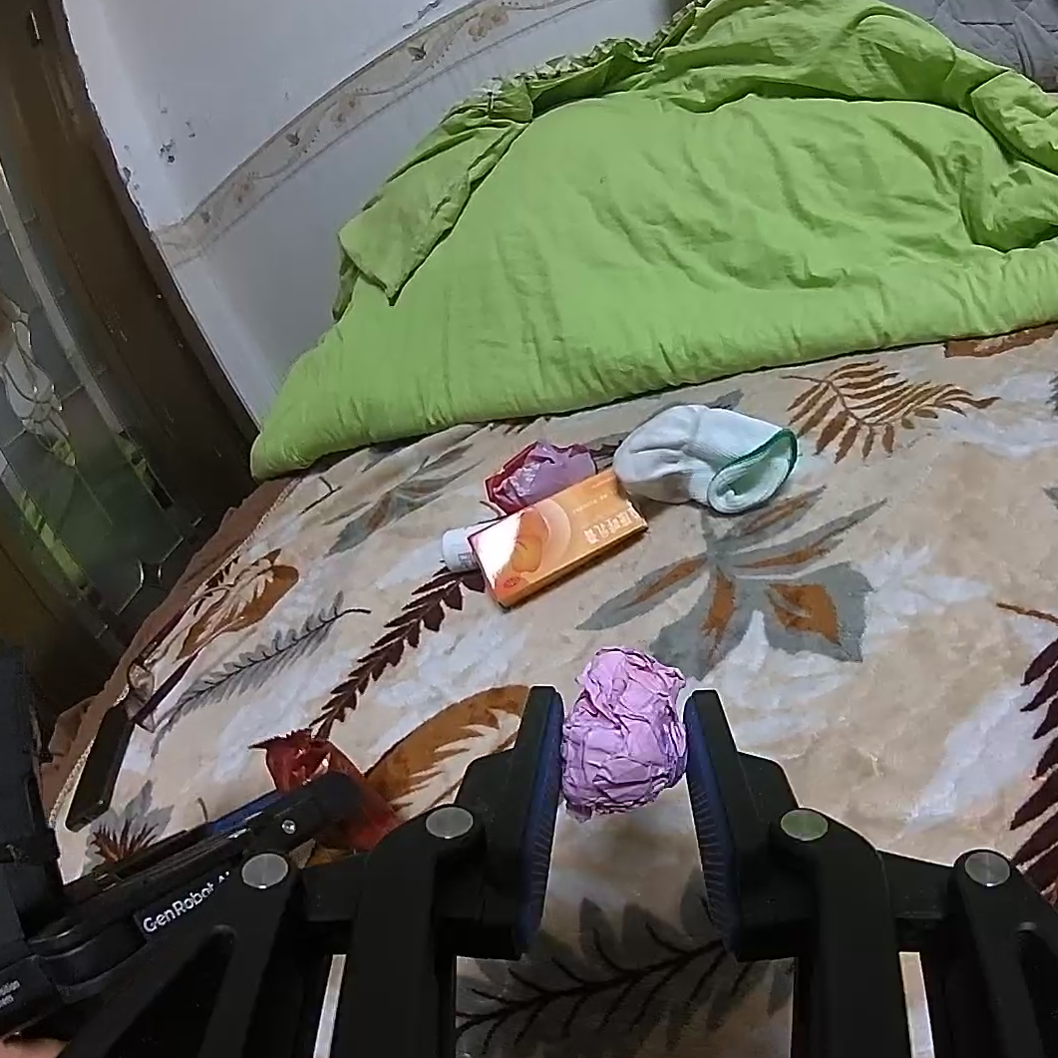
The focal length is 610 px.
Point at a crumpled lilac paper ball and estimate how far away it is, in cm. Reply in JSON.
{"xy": [625, 745], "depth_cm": 11.5}
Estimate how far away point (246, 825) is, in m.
0.158
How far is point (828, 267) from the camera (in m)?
0.494
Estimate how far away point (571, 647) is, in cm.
31.9
